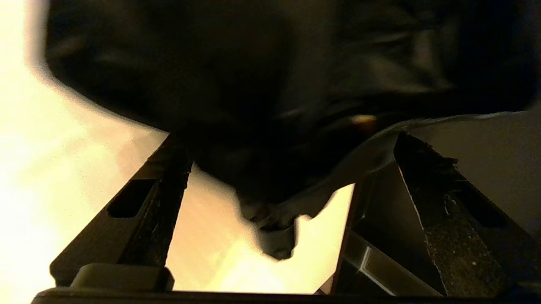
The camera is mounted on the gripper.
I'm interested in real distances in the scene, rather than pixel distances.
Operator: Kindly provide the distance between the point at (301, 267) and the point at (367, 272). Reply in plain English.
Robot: My estimate is 502 millimeters.
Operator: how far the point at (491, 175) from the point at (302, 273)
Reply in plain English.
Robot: Roughly 303 millimeters in a straight line.
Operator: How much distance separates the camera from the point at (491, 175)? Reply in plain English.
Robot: The depth is 366 millimeters.
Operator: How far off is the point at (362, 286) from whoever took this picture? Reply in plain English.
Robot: The depth is 810 millimeters.
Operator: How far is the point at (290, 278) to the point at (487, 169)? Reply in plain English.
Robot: Close to 313 millimeters.
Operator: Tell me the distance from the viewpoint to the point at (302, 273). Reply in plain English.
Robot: About 429 millimeters from the camera.
